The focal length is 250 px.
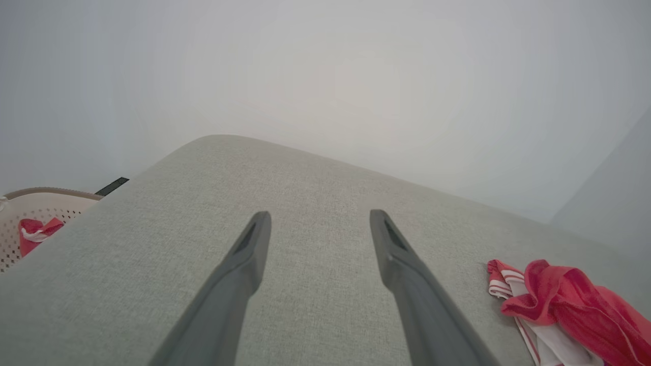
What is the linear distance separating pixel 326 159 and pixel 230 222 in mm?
258

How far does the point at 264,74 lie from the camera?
0.62m

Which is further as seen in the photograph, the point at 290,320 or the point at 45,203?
the point at 45,203

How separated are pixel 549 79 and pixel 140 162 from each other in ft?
3.83

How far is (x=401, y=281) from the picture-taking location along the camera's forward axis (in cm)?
7.3

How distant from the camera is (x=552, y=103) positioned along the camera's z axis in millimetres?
593

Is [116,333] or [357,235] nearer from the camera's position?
[116,333]

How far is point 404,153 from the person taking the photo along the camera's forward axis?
685mm

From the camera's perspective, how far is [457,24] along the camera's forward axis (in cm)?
52.8

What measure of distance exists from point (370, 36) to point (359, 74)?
0.08m

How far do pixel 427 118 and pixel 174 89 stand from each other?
67.4 centimetres

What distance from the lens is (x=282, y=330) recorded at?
0.21m

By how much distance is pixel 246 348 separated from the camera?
0.20 metres

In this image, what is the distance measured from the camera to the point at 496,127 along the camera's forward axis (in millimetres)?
634

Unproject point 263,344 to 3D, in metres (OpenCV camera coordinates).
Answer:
(-0.049, 0.137, 0.200)

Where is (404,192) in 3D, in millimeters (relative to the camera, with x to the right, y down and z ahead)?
(147, 31, 455)

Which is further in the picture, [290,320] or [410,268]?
[290,320]

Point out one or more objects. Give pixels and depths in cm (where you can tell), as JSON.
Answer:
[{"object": "beige perforated basket", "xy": [30, 213]}, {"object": "garment", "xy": [559, 305], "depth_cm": 23.6}]
